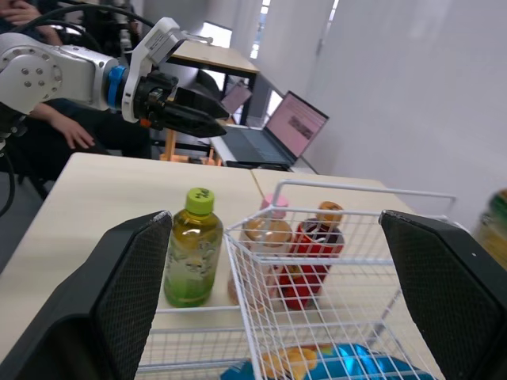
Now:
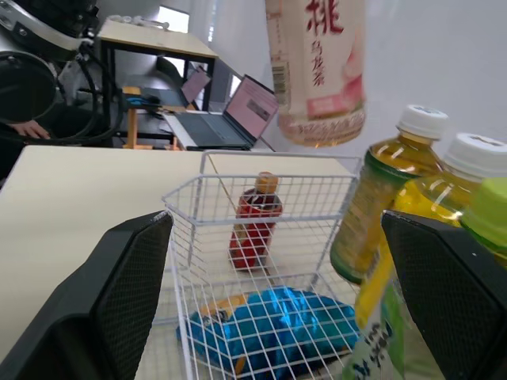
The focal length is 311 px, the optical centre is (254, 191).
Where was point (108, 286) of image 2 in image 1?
on the gripper
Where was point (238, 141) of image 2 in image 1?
[278, 158]
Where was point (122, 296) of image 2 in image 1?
on the gripper
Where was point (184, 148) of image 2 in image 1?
[224, 163]
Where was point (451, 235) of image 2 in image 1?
on the gripper
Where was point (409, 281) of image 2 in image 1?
on the gripper
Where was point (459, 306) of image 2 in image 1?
on the gripper
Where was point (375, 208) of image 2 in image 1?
hidden
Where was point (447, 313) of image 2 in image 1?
on the gripper
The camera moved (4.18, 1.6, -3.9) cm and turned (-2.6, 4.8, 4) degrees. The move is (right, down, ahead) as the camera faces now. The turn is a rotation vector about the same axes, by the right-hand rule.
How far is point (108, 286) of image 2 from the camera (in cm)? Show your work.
In image 1: it moves with the camera, so can't triangulate
Depth ≈ 6.0 cm
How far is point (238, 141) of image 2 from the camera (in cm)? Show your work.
In image 1: (278, 158)
Lens distortion: small
Without the rotation = (278, 158) rotated by (2.6, -4.8, -4) degrees = (249, 143)
Parallax in x = 249 − 238 = 11 px
Pixels from centre = 249 − 254 = -5 px
Depth = (focal length × move right − pixels from centre × move ahead) / parallax = (311 × 4.18 − (-5) × (-3.9)) / 11 = (1299.98 − 19.5) / 11 = 1280.48 / 11 = 116.4 cm
